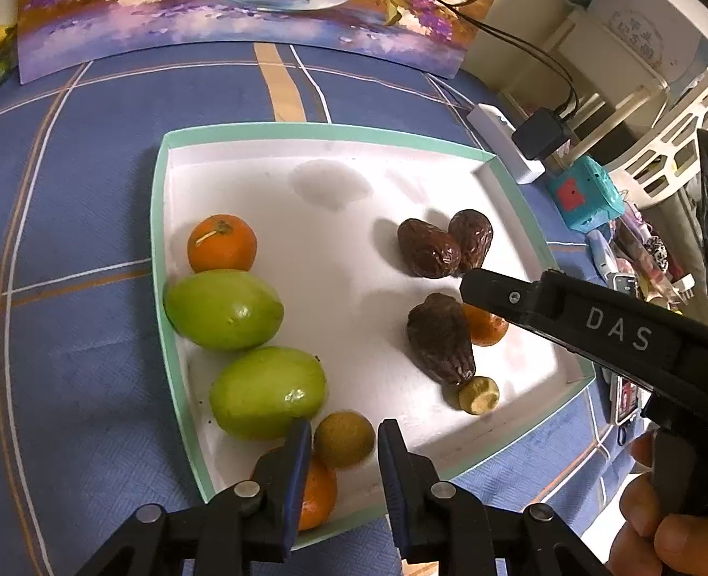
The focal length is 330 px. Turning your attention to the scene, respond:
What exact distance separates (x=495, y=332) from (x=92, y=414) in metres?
0.23

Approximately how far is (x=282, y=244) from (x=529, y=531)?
0.589ft

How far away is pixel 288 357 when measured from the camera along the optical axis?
130 millimetres

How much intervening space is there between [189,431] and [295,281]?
0.10m

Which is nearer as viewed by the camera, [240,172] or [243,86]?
[240,172]

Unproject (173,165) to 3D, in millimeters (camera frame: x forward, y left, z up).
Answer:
(180, 114, 84)

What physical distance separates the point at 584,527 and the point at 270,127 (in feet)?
1.41

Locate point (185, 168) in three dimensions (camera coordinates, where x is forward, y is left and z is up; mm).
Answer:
(186, 108, 82)

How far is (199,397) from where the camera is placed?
0.14m

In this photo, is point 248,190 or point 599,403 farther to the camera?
point 599,403

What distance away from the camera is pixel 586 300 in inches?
3.03

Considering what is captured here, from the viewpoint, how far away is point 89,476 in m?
0.10

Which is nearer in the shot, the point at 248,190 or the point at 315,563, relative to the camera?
the point at 315,563

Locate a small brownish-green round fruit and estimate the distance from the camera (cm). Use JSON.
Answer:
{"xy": [344, 439], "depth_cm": 11.5}

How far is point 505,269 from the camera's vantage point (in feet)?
0.86

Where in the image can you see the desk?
(41, 285)

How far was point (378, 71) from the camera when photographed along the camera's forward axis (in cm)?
34.6

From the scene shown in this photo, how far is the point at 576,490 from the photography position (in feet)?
0.65

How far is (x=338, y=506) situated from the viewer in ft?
0.45
